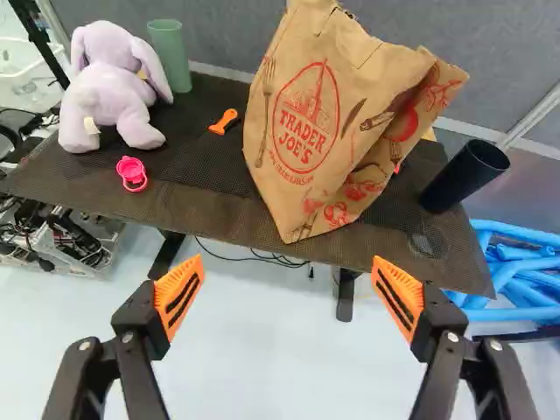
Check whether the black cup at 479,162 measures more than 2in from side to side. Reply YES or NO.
YES
